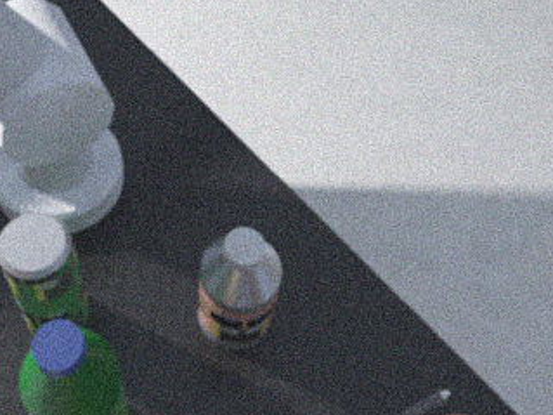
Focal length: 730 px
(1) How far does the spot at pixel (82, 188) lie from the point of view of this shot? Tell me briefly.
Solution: It's 65.0cm away.
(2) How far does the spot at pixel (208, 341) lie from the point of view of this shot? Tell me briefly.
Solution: It's 63.1cm away.
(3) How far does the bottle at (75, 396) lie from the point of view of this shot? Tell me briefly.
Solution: It's 44.6cm away.
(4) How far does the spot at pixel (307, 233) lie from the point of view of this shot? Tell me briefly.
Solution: It's 69.4cm away.
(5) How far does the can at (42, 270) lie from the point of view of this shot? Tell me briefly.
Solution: It's 50.2cm away.
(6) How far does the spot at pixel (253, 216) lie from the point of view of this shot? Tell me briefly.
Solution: It's 69.7cm away.
